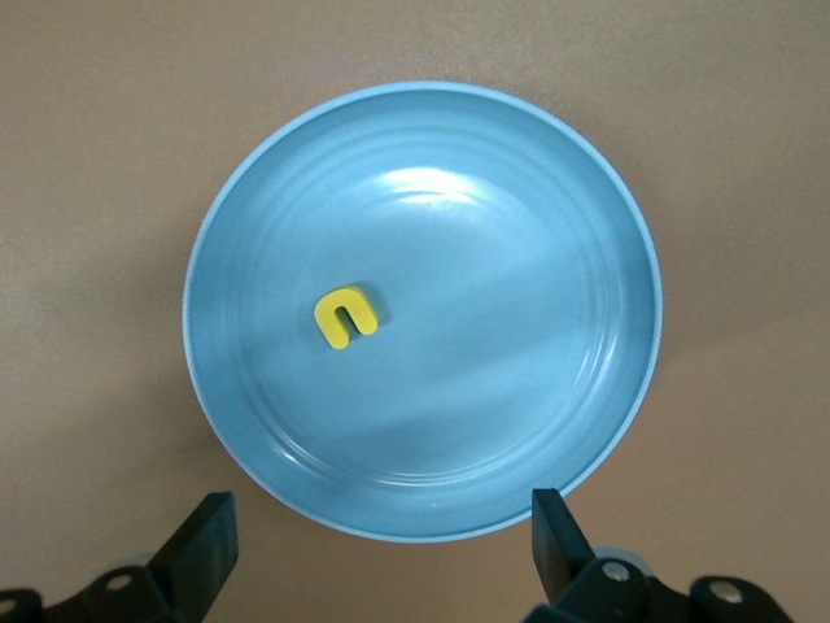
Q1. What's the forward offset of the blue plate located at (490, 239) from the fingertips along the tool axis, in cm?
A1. 6.5

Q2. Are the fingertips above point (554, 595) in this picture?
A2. yes

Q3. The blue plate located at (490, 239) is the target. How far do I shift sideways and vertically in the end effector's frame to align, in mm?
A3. right 43, then up 85

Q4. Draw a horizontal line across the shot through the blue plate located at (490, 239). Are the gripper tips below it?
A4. yes

